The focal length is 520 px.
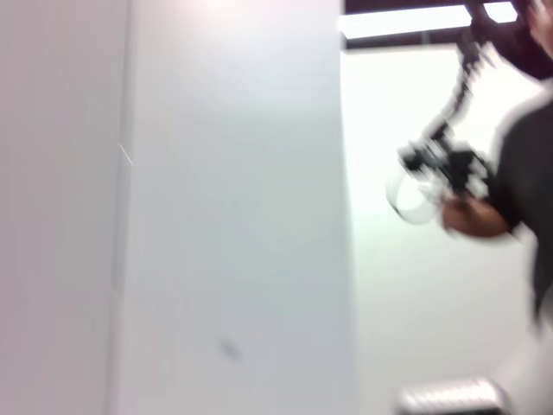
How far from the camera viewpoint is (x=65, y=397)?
76.2 cm

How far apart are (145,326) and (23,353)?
233 mm

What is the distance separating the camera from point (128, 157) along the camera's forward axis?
958 millimetres

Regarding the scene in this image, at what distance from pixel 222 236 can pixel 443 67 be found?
1.240 meters

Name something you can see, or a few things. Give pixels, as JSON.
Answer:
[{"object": "person", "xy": [510, 181]}]

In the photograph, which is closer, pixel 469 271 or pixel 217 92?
pixel 217 92

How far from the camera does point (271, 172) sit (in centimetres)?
90.2

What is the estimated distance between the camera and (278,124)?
915 mm

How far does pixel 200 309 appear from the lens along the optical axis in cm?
88.0

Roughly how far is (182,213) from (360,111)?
105.5 cm

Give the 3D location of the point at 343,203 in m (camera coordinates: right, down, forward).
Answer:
(0.120, -0.010, 0.868)

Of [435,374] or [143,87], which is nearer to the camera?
[143,87]

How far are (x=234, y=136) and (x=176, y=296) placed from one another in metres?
0.296

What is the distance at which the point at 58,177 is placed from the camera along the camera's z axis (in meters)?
0.781

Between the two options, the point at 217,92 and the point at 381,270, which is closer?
the point at 217,92

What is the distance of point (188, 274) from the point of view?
0.897 meters

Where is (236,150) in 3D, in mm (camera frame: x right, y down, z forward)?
(-60, -104, 921)

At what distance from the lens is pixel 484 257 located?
64.09 inches
